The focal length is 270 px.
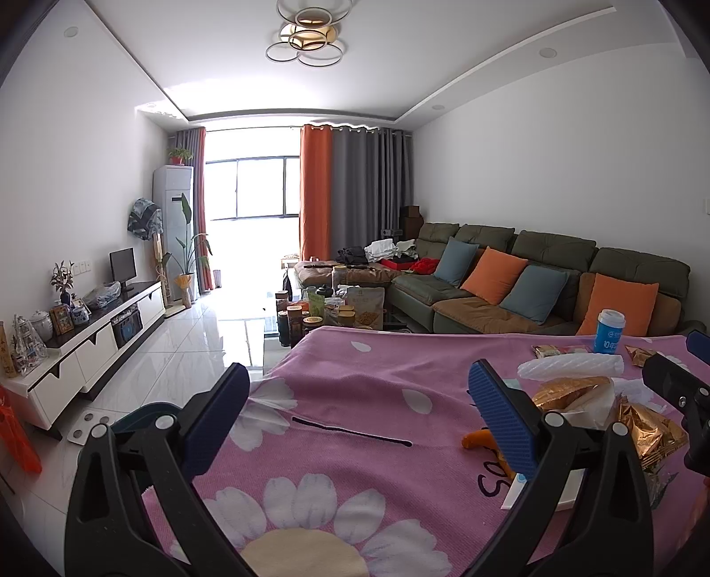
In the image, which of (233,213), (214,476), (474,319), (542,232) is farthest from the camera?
(233,213)

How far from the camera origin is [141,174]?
2.12 metres

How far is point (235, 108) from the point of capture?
2552mm

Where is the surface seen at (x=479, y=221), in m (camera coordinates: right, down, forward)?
(1.174, -0.618, 2.412)

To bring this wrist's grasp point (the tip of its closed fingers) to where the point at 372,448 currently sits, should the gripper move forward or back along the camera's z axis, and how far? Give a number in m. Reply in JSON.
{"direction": "forward", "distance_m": 0.078}

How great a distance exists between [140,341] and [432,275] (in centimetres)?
258.2

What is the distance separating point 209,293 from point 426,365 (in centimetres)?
350.7

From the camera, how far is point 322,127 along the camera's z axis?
10.563 feet

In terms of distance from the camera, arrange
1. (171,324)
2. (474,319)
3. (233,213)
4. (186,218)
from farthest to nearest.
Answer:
(233,213) → (186,218) → (171,324) → (474,319)

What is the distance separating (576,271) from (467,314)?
29.08 inches

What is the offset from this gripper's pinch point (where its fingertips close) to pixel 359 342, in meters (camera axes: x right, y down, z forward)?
(0.002, 0.054, 0.291)

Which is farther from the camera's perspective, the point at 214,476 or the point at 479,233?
the point at 479,233

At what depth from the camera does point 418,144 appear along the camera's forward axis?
11.207ft

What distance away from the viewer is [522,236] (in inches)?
69.01

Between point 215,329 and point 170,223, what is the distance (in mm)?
1418

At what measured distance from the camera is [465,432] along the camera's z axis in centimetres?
22.2

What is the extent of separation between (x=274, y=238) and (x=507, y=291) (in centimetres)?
318.0

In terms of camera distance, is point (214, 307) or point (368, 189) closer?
point (214, 307)

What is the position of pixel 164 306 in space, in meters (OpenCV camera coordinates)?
(-2.072, 0.229, 2.380)

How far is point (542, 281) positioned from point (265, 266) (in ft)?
11.53

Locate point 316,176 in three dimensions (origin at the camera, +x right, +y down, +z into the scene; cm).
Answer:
(-55.4, -143.6, 338.7)

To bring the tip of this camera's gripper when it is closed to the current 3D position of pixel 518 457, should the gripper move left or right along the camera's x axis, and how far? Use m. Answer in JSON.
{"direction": "right", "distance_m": 0.048}

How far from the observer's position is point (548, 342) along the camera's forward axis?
0.38m

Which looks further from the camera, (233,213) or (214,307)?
(233,213)

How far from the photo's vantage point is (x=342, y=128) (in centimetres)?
330.4

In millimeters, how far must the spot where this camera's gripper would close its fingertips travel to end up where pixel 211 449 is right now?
81

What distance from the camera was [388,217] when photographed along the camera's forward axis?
3721 millimetres
